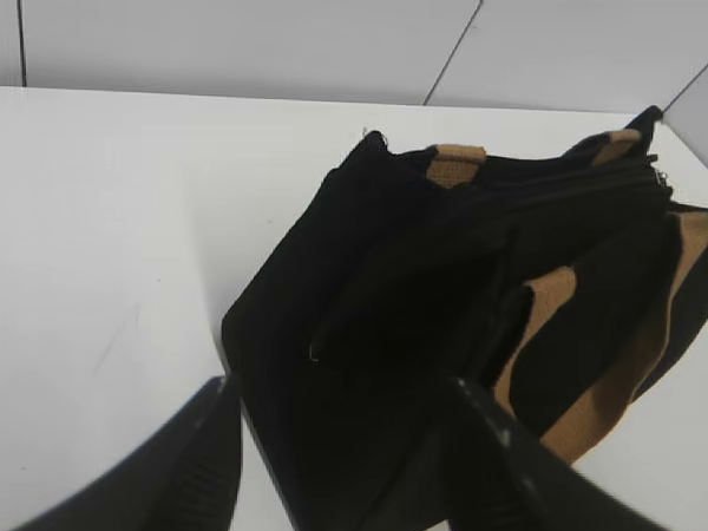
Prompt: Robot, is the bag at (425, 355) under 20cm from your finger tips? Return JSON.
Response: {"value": true}

